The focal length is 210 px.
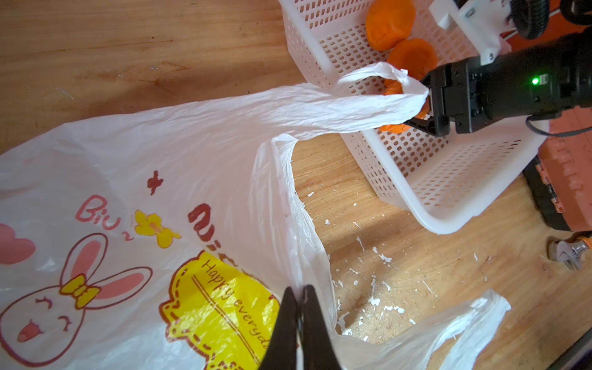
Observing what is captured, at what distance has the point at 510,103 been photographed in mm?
190

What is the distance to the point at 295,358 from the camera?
0.197 feet

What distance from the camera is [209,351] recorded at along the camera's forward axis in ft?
0.62

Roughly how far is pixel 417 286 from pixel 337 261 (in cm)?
12.7

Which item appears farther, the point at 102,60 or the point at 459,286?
the point at 459,286

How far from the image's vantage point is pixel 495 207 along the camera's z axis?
0.36m

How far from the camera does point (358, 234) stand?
29.6 cm

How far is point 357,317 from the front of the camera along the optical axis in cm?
27.2

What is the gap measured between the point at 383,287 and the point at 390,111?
0.726 ft

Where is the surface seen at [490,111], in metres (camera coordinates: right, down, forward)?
(0.188, -0.062, 0.203)

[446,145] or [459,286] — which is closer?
[459,286]

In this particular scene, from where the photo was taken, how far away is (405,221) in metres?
0.32

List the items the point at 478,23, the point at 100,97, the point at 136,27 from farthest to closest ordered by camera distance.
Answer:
the point at 136,27, the point at 100,97, the point at 478,23

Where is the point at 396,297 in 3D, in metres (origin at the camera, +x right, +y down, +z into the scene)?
(0.135, 0.154, 0.289)

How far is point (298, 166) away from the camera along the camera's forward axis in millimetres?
297

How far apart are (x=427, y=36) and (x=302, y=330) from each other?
0.45 m

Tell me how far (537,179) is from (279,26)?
20.38 inches
